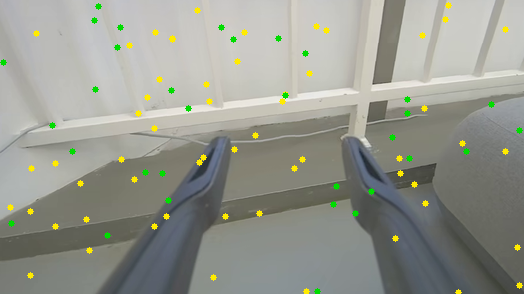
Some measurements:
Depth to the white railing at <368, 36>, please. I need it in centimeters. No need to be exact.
66
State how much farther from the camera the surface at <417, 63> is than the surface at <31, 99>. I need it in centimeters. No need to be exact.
37
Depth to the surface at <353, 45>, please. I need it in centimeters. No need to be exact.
92
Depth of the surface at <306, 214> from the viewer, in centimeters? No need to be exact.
73
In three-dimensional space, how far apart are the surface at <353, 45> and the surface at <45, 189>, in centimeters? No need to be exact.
101
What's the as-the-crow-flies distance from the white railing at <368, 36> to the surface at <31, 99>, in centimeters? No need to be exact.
80
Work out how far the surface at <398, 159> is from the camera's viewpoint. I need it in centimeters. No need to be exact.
78
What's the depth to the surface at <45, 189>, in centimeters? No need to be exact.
74
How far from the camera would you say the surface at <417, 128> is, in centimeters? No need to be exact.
90
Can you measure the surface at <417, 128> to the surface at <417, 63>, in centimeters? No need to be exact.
28
